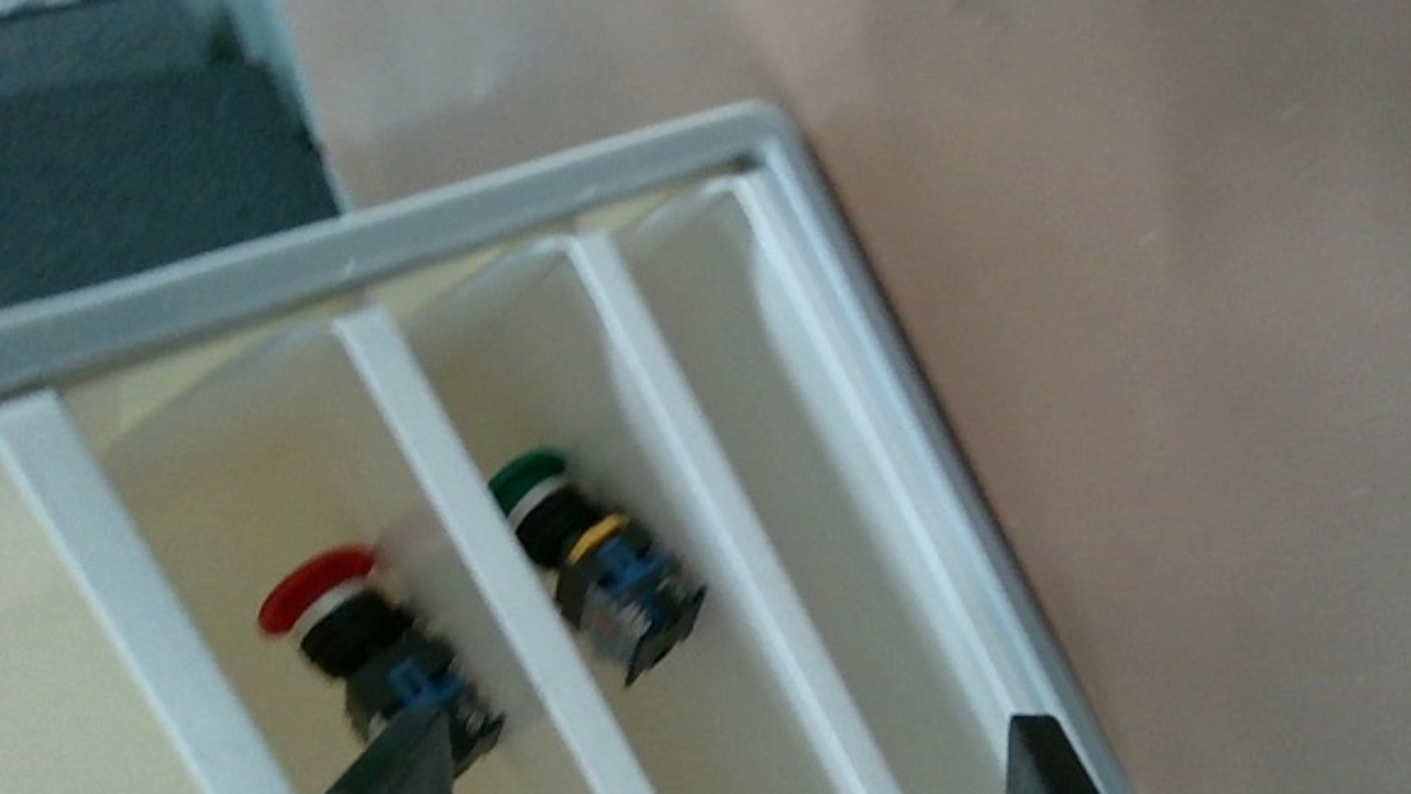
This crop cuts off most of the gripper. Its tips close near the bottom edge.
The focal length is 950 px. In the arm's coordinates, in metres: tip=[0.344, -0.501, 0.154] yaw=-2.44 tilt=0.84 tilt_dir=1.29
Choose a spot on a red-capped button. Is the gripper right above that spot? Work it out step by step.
Red-capped button: at (316, 587)
Going straight down, the gripper lands at: (1138, 416)
Offset right in the image: about -0.180 m
Offset up in the image: about -0.055 m
Image right, in the arm's axes = (cos(yaw), sin(yaw)) = (cos(-2.44), sin(-2.44)) = (-0.764, -0.645)
Image up, in the arm's axes = (-sin(yaw), cos(yaw)) = (0.645, -0.764)
Move = offset right * image right + offset up * image up = -0.180 * (-0.764, -0.645) + (-0.055) * (0.645, -0.764) = (0.102, 0.158) m
Target = tip + move = (0.344, -0.501) + (0.102, 0.158) = (0.446, -0.343) m
Distance to move = sqrt(0.102^2 + 0.158^2) = 0.188 m
Lined up (within 0.02 m)? 0.188 >= 0.02, so no
